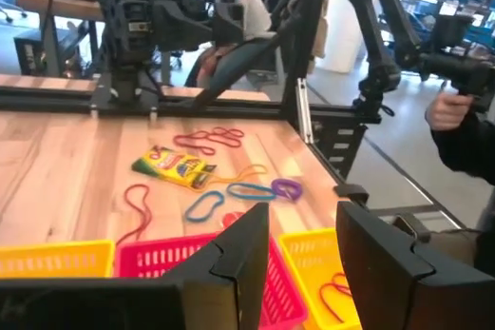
The lateral shift required before the jaws line up with the yellow tray at <311, 254> is 0.028 meters to the right.
For the jaws to reach the red tray at <148, 258>, they need to travel 0.137 meters to the left, 0.135 meters down and 0.151 meters forward.
Only counting the approach direction, the yellow tray at <311, 254> is forward of the fingertip plane by 0.209 meters.
